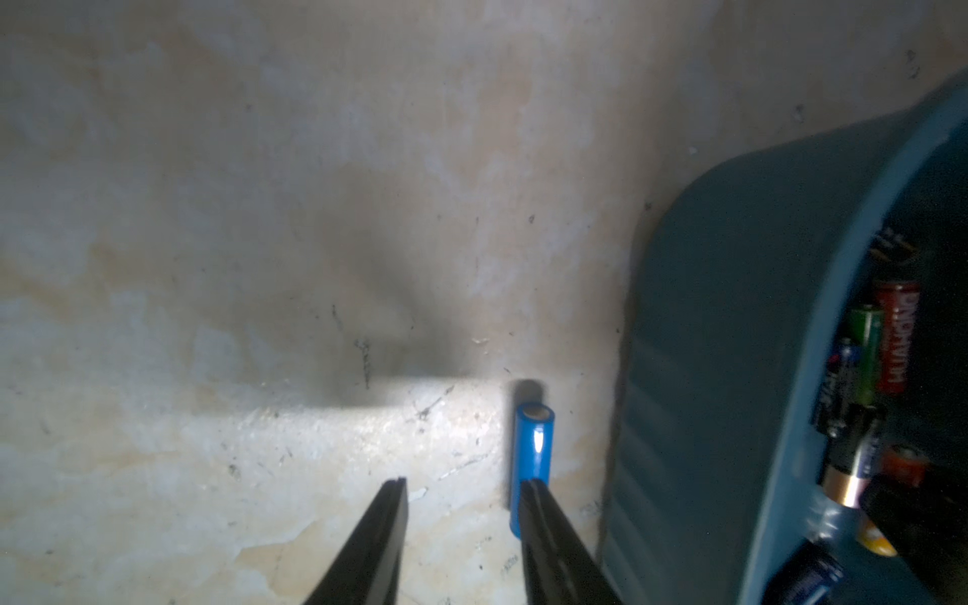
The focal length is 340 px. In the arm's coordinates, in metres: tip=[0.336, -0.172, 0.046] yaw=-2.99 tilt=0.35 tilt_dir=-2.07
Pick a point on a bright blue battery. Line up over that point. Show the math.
Bright blue battery: pixel (532, 414)
Going straight down, the gripper lands at: (456, 431)
Offset right in the picture ~ 0.027 m
Offset up in the picture ~ 0.008 m
Picture right, in the arm's axes = (cos(yaw), sin(yaw)) = (cos(-2.99), sin(-2.99)) = (-0.989, -0.151)
Picture up, in the arm's axes = (-sin(yaw), cos(yaw)) = (0.151, -0.989)
Move = offset right * picture right + offset up * picture up = 0.027 * (-0.989, -0.151) + 0.008 * (0.151, -0.989) = (-0.025, -0.012) m
Target = tip + move = (0.336, -0.172) + (-0.025, -0.012) = (0.311, -0.184) m
Length of the move = sqrt((-0.025)**2 + (-0.012)**2) = 0.028 m
Lined up already (within 0.02 m)? 0.028 >= 0.02, so no
